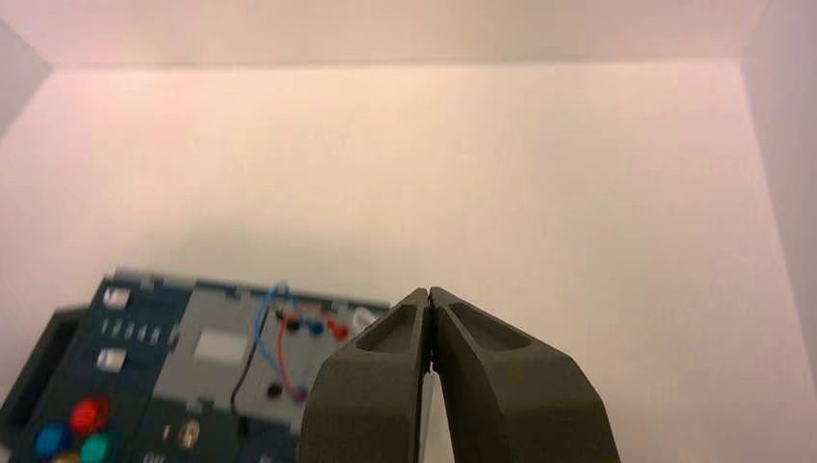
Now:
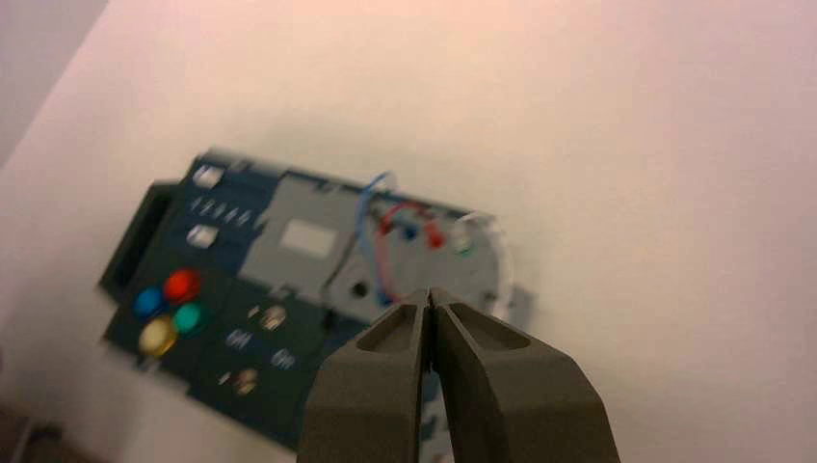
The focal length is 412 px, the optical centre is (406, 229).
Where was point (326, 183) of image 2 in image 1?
[235, 290]
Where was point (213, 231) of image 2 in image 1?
[121, 354]
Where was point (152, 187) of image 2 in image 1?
[55, 315]
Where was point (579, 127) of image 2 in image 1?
[458, 212]
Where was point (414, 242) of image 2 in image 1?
[322, 337]
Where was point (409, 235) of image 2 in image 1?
[317, 331]
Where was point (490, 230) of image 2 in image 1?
hidden
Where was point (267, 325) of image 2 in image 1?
[184, 442]
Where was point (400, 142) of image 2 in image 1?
[306, 240]
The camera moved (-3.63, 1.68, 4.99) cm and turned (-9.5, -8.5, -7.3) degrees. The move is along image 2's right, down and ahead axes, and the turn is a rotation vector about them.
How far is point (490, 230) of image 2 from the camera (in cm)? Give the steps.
Match in image 1: hidden, so can't triangulate
Depth by eye ~ 33.3 cm
